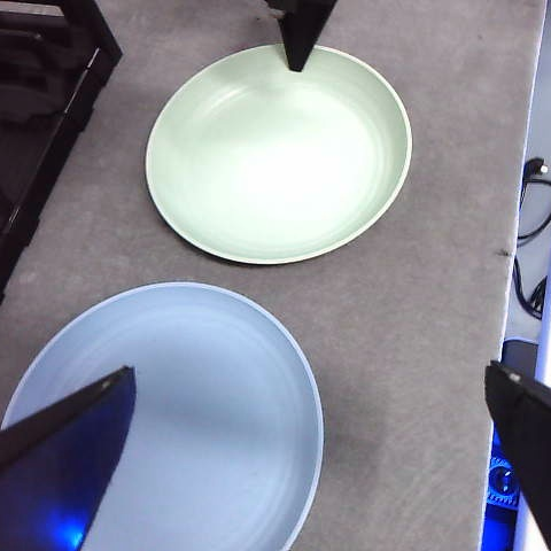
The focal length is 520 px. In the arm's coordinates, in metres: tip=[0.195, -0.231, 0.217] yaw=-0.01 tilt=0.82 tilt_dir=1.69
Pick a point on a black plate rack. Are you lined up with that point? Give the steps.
Black plate rack: at (23, 106)
Where the gripper would land if lowered straight down: (363, 469)
Offset right in the picture ≈ -0.265 m
Offset up in the picture ≈ 0.288 m
Picture right, in the arm's axes = (cos(yaw), sin(yaw)) = (cos(-0.01), sin(-0.01)) = (1.000, -0.010)
Picture up, in the arm's axes = (-sin(yaw), cos(yaw)) = (0.010, 1.000)
Move = offset right × picture right + offset up × picture up = -0.265 × (1.000, -0.010) + 0.288 × (0.010, 1.000) = (-0.262, 0.291) m
Target = tip + move = (0.195, -0.231) + (-0.262, 0.291) = (-0.067, 0.060) m
Distance to move = √((-0.262)² + 0.291²) = 0.392 m
Lined up (within 0.02 m)? 0.392 ≥ 0.02, so no
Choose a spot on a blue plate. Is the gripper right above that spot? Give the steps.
Blue plate: at (217, 471)
Where the gripper would land if lowered straight down: (363, 469)
Offset right in the picture ≈ -0.089 m
Offset up in the picture ≈ 0.000 m
Picture right, in the arm's axes = (cos(yaw), sin(yaw)) = (cos(-0.01), sin(-0.01)) = (1.000, -0.010)
Picture up, in the arm's axes = (-sin(yaw), cos(yaw)) = (0.010, 1.000)
Move = offset right × picture right + offset up × picture up = -0.089 × (1.000, -0.010) + 0.000 × (0.010, 1.000) = (-0.089, 0.001) m
Target = tip + move = (0.195, -0.231) + (-0.089, 0.001) = (0.106, -0.230) m
Distance to move = √((-0.089)² + 0.001²) = 0.089 m
Lined up (within 0.02 m)? 0.089 ≥ 0.02, so no
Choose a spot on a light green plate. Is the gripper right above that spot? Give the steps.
Light green plate: at (276, 163)
Where the gripper would land if lowered straight down: (363, 469)
Offset right in the picture ≈ -0.056 m
Offset up in the picture ≈ 0.229 m
Picture right, in the arm's axes = (cos(yaw), sin(yaw)) = (cos(-0.01), sin(-0.01)) = (1.000, -0.010)
Picture up, in the arm's axes = (-sin(yaw), cos(yaw)) = (0.010, 1.000)
Move = offset right × picture right + offset up × picture up = -0.056 × (1.000, -0.010) + 0.229 × (0.010, 1.000) = (-0.054, 0.230) m
Target = tip + move = (0.195, -0.231) + (-0.054, 0.230) = (0.141, -0.001) m
Distance to move = √((-0.054)² + 0.230²) = 0.236 m
Lined up (within 0.02 m)? 0.236 ≥ 0.02, so no
